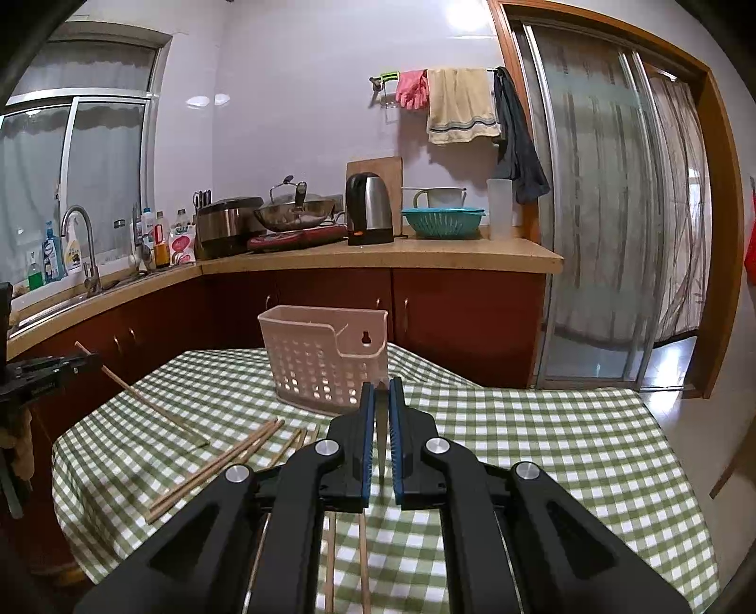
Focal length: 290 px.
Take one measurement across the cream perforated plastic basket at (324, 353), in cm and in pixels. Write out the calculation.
Actual size ≈ 15.3 cm
Edge pixels: (323, 308), (323, 411)
Apparent size = 411 - 308 = 103 px
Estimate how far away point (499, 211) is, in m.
0.861
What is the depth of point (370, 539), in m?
0.215
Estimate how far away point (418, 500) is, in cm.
6.5
